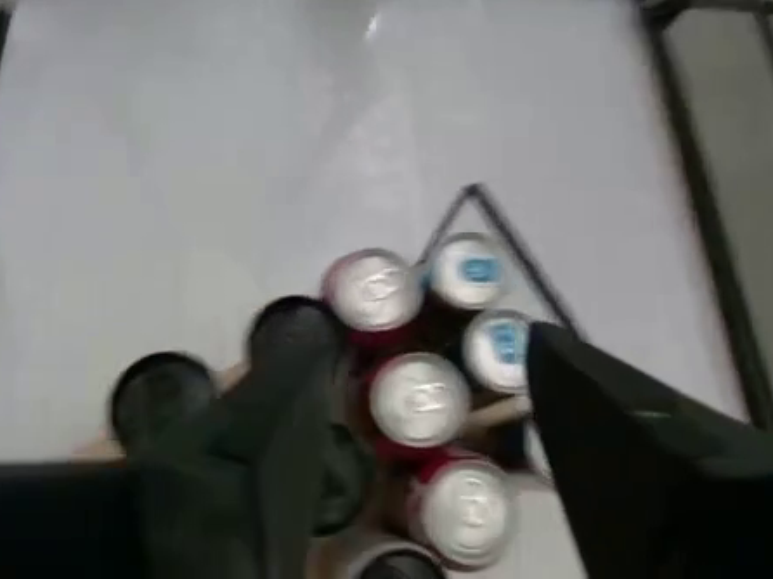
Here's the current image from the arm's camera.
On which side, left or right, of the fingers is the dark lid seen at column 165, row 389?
Pretty sure it's left.
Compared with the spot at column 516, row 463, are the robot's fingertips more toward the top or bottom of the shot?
The robot's fingertips are nearer the top of the shot than the spot at column 516, row 463.
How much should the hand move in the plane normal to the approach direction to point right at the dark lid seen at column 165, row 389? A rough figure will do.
Go 11 centimetres left and 10 centimetres down.
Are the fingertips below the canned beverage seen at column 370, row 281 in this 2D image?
Yes.
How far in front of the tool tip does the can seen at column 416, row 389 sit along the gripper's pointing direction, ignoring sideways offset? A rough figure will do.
Something like 19 centimetres.
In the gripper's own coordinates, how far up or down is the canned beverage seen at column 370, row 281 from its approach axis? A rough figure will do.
You'd move 8 centimetres down.
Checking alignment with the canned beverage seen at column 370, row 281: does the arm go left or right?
left
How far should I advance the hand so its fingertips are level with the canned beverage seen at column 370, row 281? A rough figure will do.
Something like 23 centimetres.
